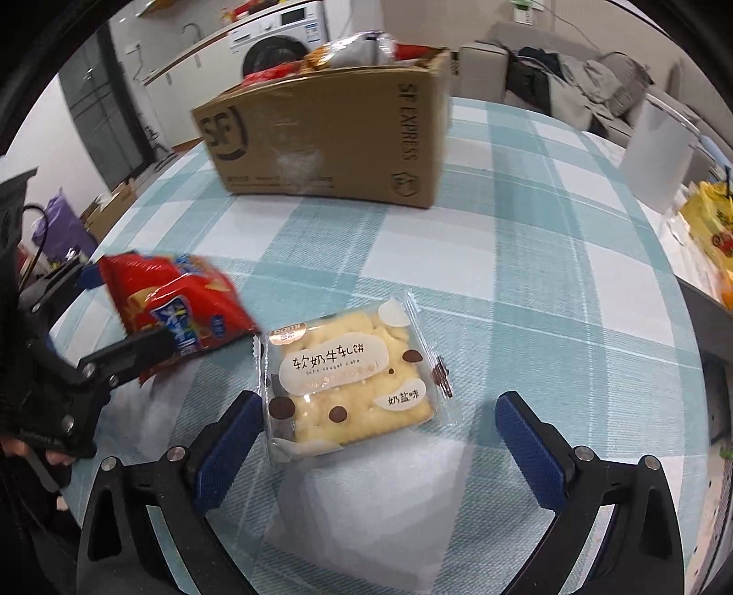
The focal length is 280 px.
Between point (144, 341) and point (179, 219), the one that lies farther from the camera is point (179, 219).
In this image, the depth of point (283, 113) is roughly 6.4 in.
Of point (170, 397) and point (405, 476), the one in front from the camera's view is point (405, 476).
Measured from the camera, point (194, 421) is 5.4 in away.
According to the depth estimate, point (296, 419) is 4.3 in from the camera.
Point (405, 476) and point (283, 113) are 9.8 in apart.
